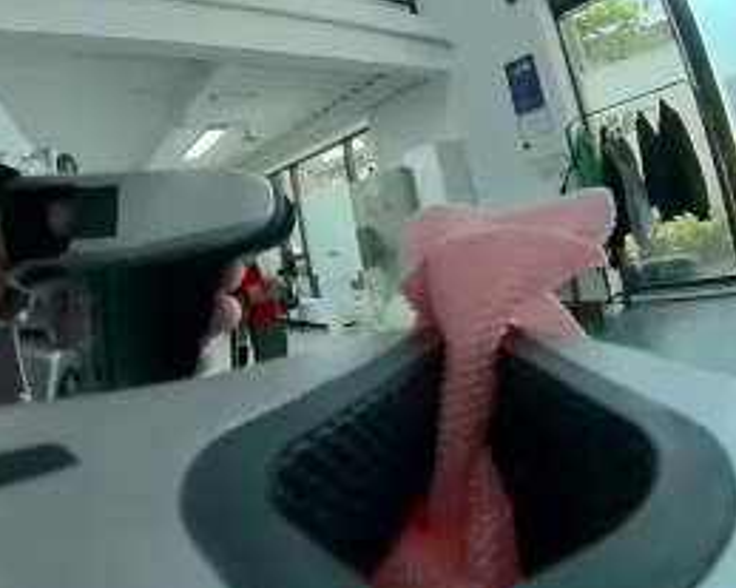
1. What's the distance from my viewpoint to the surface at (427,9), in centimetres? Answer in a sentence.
From where the picture was taken, the surface at (427,9) is about 333.9 cm away.
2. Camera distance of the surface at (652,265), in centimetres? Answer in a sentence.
The estimated depth of the surface at (652,265) from the camera is 285.5 cm.
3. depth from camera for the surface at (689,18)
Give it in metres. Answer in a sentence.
The distance between the lens and the surface at (689,18) is 1.926 m.
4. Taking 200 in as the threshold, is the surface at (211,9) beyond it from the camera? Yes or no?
no
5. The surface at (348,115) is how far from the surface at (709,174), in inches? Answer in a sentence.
Between the surface at (709,174) and the surface at (348,115), the distance is 147.8 in.
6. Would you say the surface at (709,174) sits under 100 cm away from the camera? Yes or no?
no
